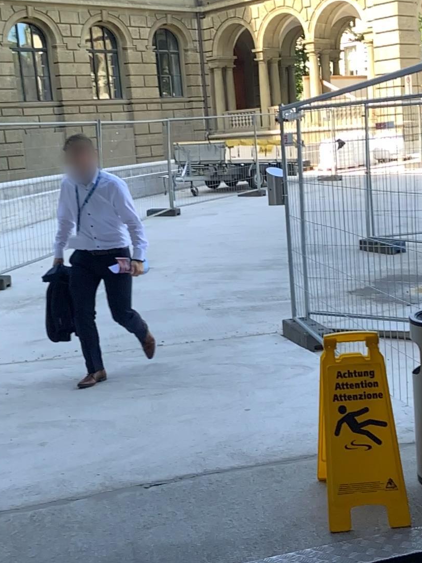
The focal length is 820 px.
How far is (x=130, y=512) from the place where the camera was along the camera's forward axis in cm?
308

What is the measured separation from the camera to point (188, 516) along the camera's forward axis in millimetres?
2997

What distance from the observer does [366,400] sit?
2.89 meters

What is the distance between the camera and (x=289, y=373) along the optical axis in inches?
197

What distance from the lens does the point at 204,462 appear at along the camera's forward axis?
3.52 m

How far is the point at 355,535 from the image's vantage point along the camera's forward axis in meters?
2.74

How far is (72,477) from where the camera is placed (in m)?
3.49
